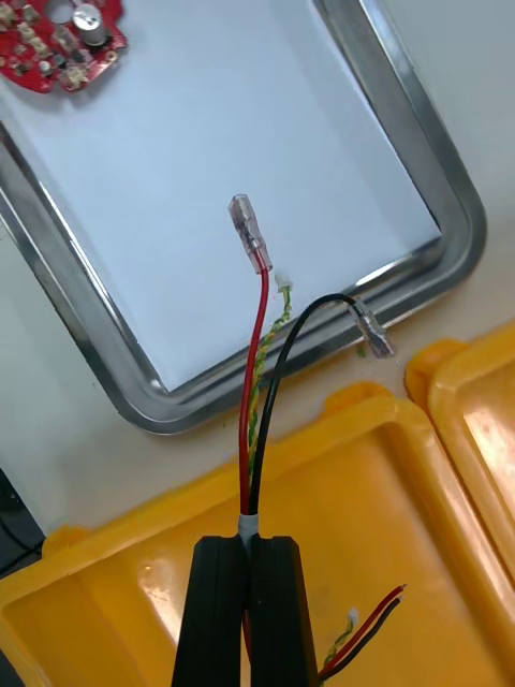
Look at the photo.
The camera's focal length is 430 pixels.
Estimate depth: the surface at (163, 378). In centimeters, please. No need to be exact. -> 30 cm
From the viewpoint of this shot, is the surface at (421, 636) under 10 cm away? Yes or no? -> no
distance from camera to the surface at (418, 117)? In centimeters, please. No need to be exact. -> 24 cm
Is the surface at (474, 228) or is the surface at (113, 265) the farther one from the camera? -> the surface at (113, 265)
